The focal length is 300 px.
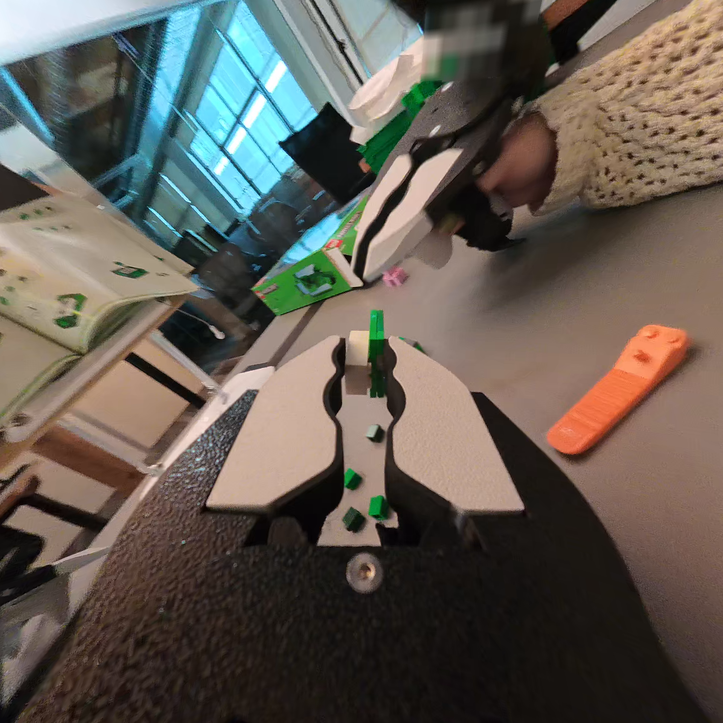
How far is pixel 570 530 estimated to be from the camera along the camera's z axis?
6.0 cm

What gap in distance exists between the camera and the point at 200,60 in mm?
4005

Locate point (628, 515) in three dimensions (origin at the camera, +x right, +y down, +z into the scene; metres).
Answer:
(0.098, 0.056, 0.111)

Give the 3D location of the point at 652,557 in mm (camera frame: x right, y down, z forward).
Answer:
(96, 65, 100)

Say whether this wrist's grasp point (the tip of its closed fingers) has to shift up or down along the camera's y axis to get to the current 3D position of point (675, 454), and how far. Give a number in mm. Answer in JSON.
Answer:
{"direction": "down", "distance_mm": 44}

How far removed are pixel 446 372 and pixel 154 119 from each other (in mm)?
6039

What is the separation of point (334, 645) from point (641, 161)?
29.2 centimetres

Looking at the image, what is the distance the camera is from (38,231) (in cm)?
35.5

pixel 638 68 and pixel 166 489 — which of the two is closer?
pixel 166 489

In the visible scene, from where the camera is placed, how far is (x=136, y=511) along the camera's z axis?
2.42 inches

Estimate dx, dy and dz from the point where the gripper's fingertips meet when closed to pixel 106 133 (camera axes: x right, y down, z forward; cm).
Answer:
(-332.7, -295.9, 380.5)

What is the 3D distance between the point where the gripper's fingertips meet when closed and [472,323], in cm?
13.1

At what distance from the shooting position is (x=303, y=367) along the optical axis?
4.12 inches

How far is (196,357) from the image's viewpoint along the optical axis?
3.71 m

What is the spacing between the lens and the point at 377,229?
223 mm

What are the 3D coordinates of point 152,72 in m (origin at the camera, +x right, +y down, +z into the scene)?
(-2.431, -3.363, 3.525)

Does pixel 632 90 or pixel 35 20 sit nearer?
pixel 632 90

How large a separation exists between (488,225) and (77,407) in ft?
12.76

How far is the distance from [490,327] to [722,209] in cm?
13.4

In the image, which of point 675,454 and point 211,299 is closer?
point 675,454

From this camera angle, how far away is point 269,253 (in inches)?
142.72

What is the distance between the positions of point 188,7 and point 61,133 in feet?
6.78

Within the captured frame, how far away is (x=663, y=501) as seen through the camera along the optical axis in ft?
0.35

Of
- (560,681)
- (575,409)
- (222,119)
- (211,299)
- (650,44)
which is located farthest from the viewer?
(222,119)

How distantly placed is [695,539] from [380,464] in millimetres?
141

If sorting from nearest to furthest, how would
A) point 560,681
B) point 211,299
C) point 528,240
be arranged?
1. point 560,681
2. point 528,240
3. point 211,299

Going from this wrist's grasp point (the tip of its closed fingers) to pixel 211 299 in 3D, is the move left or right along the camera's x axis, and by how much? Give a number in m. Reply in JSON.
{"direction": "left", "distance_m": 1.779}
